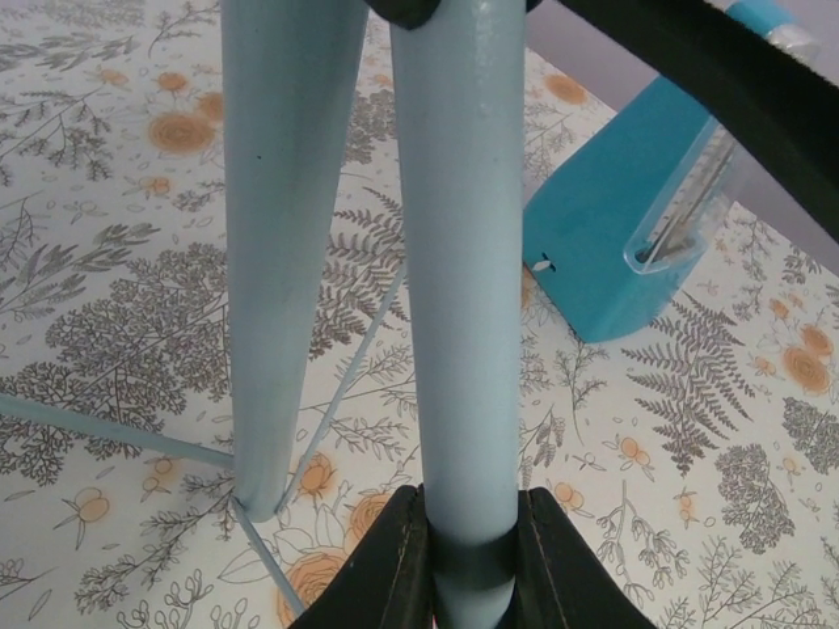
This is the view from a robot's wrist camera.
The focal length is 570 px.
<question>Seen from the camera, does reaching the blue metronome @ (625, 212) from its left put the hand between the pale blue pole @ (459, 55) and the blue metronome @ (625, 212)?</question>
<answer>yes</answer>
<question>If you stood behind the lens, would the blue metronome @ (625, 212) be on your right compared to the pale blue pole @ (459, 55)?</question>
<answer>yes</answer>
<question>Were the two exactly the same model, which would appear bigger in this gripper's view, the pale blue pole @ (459, 55) or the blue metronome @ (625, 212)?</question>
<answer>the pale blue pole</answer>
